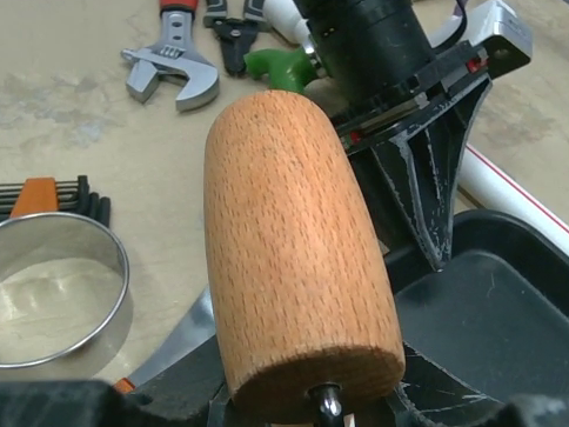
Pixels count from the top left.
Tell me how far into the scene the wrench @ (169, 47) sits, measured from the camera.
40.0 cm.
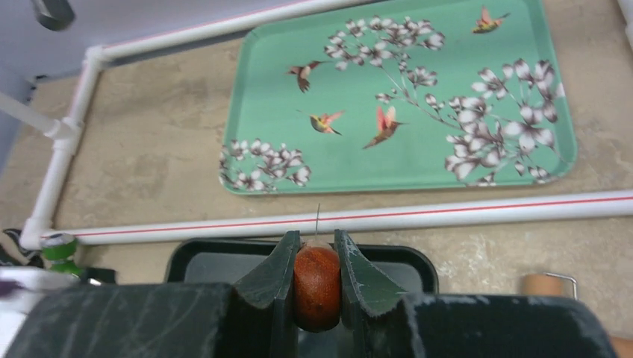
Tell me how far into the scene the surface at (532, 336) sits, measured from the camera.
3.7 cm.
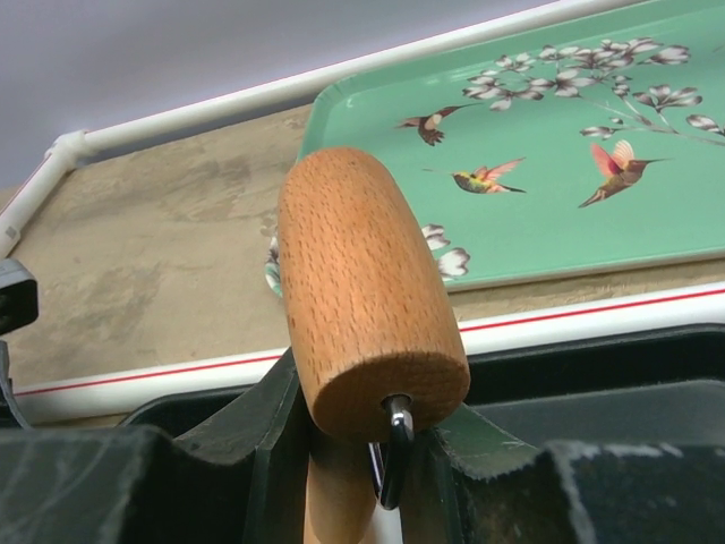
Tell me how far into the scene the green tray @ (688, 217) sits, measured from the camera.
28.1 cm.
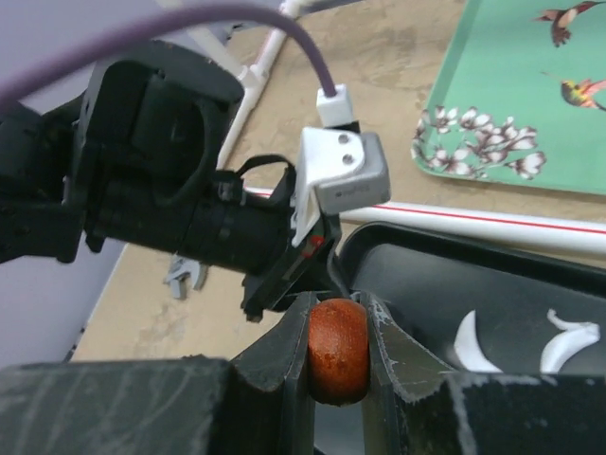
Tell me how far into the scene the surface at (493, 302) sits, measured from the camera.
33.6 cm.
